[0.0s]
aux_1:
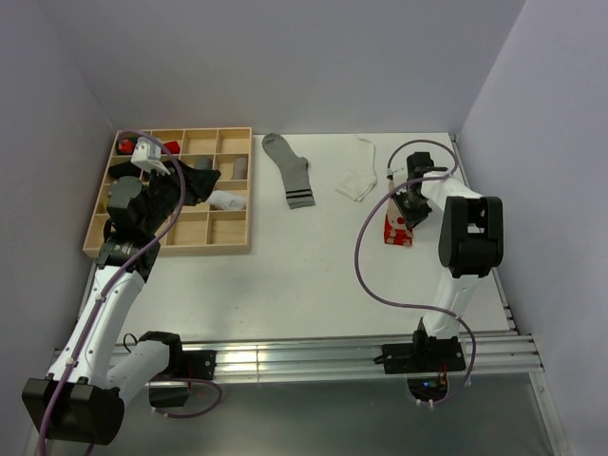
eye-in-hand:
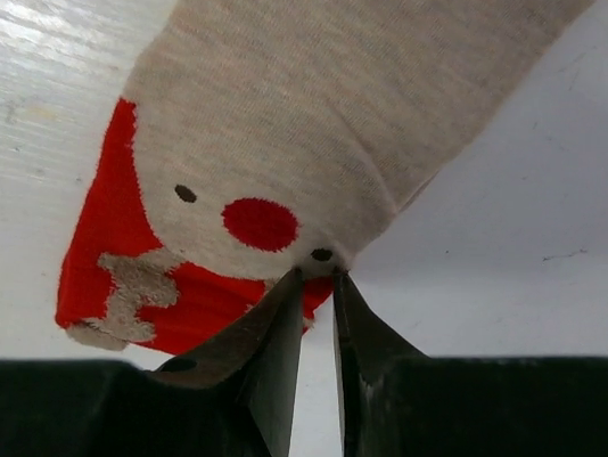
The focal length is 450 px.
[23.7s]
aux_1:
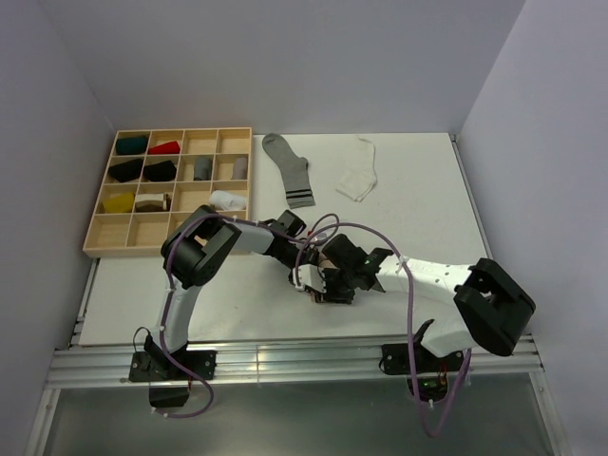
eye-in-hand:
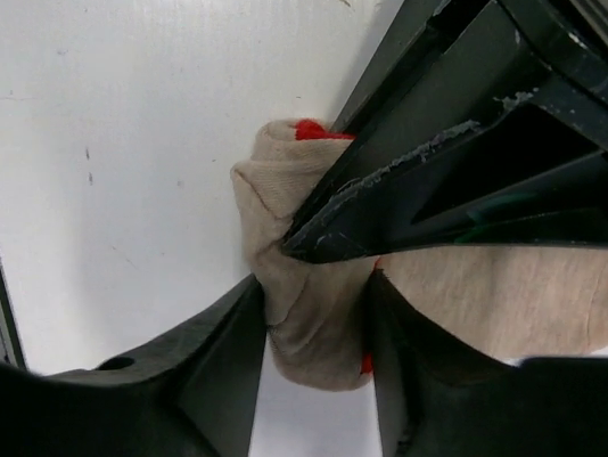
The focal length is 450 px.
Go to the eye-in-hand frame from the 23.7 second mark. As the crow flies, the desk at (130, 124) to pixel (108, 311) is 6.7 centimeters.
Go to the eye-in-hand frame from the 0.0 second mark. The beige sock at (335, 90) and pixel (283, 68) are 1.3 centimeters apart.
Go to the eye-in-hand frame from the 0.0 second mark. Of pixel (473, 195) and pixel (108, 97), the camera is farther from pixel (473, 195).
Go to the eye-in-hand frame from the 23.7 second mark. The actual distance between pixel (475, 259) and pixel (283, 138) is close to 7.1 centimeters.
